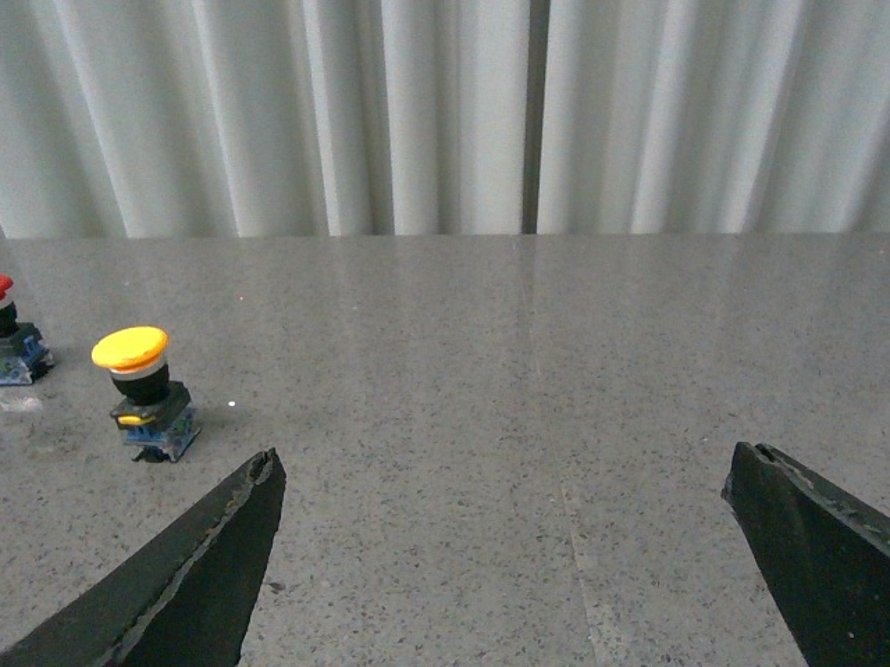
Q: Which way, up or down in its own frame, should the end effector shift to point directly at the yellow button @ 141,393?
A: Shift down.
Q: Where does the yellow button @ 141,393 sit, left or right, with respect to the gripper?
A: Pretty sure it's left.
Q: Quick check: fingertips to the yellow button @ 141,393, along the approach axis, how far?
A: Approx. 18.2 centimetres.
